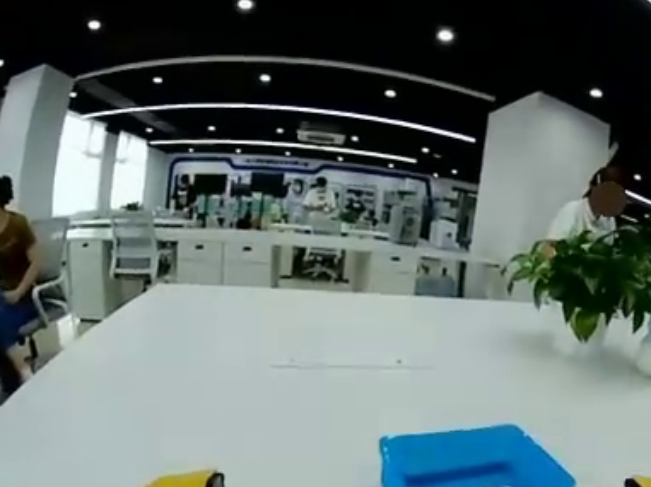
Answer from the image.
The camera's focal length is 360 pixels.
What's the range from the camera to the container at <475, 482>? Depth: 11.6 in.
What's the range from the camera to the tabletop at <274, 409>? Depth: 18.1 in.
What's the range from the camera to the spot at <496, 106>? Depth: 138.4 in.
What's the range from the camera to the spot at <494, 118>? Depth: 134.8 in.
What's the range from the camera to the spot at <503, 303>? Depth: 47.0 in.
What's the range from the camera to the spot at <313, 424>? Depth: 16.8 in.
